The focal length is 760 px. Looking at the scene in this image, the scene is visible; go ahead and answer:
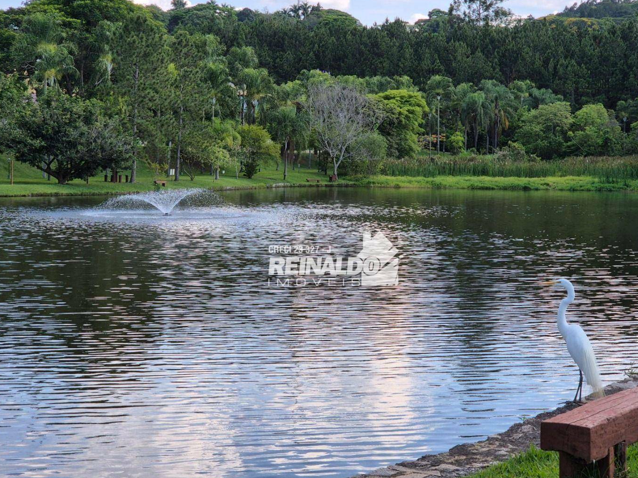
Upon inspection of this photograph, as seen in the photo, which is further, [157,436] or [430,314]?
[430,314]

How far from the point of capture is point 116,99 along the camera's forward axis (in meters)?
61.4

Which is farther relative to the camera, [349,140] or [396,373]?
[349,140]

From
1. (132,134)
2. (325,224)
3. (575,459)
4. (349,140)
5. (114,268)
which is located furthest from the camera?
(349,140)

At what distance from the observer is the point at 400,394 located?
347 inches

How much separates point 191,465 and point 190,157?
64.3 m

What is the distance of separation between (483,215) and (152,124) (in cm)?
3286

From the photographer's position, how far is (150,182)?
211 feet

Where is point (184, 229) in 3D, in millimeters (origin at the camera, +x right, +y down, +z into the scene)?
(-5296, -379, 29984)

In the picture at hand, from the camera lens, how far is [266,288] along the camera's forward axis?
16606mm

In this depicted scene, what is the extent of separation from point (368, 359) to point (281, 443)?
134 inches

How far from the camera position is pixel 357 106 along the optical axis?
76.9 metres

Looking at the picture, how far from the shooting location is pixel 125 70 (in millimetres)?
59766

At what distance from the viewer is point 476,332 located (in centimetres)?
1216

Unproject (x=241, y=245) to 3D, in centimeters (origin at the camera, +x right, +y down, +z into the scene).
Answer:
(-252, 21, 2473)

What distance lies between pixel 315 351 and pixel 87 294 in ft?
21.5

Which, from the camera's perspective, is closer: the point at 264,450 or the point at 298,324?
the point at 264,450

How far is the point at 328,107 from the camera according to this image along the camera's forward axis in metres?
75.9

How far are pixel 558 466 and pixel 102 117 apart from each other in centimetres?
5434

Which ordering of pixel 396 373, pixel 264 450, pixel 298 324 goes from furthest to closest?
pixel 298 324, pixel 396 373, pixel 264 450

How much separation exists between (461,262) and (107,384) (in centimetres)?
1352

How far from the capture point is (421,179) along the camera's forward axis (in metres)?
74.7

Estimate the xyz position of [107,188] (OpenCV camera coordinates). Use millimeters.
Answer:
(-15650, -3735, 56327)
